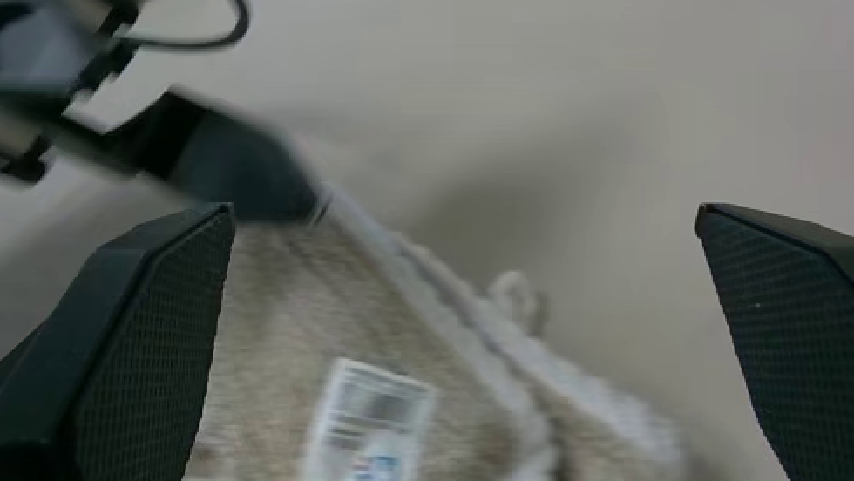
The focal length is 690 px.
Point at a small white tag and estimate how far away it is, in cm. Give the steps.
Pixel: (359, 467)
Endpoints: (313, 428), (419, 456)
Apparent span = √((419 − 313)² + (456 − 428)²) = 110 px
Actual span ≈ 3.3 cm
Depth = focal length × actual span / apparent span = 690 × 3.3 / 110 = 20.7 cm
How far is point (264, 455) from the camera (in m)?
0.20
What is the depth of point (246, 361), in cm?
22.6
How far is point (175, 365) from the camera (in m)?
0.08
